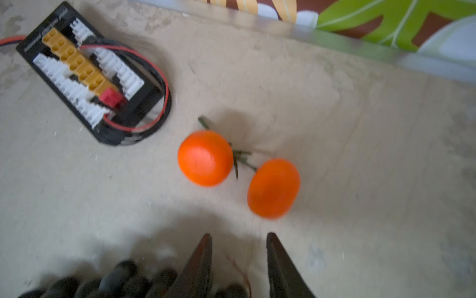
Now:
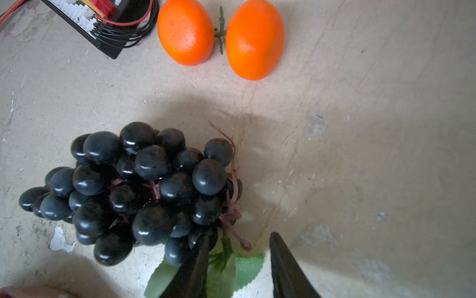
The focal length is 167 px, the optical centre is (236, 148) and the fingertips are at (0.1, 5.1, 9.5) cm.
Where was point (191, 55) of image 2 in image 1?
[208, 182]
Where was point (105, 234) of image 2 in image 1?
out of view
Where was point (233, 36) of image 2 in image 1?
[257, 185]
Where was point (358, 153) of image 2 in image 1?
[349, 291]
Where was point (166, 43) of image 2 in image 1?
[185, 168]
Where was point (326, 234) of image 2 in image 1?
out of view
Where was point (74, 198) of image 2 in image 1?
out of view
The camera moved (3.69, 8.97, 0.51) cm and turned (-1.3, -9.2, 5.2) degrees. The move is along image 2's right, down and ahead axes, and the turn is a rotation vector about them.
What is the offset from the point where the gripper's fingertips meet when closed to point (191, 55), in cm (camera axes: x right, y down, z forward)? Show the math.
Same point in image 1: (208, 182)
Lens distortion: small
Corrected for the turn = (208, 182) rotated by (1.3, 9.2, -5.2) degrees = (238, 179)
Disparity in y = 179 − 55 = 124 px
Pixels from centre = 179 − 148 = 31 px
Depth = (focal length × move down − pixels from centre × move ahead) ÷ disparity = (167 × 8.97 − 31 × 0.51) ÷ 124 = (1497.99 − 15.81) ÷ 124 = 1482.18 ÷ 124 = 12.0 cm
Right of the camera ≈ -3.2 cm
Down from the camera ≈ -6.3 cm
Offset = (right, down, depth) − fingertips = (-3.2, -6.3, 12.0) − (0.1, 5.1, 9.5) = (-3.3, -11.4, 2.5) cm
Between the fingers? no
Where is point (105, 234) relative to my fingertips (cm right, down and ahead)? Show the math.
Same point in image 1: out of view, so can't triangulate
Depth by eye ≈ 8.9 cm
Right of the camera ≈ -7.0 cm
Down from the camera ≈ 4.2 cm
Offset = (right, down, depth) − fingertips = (-7.0, 4.2, 8.9) − (0.1, 5.1, 9.5) = (-7.1, -0.9, -0.6) cm
Between the fingers? no
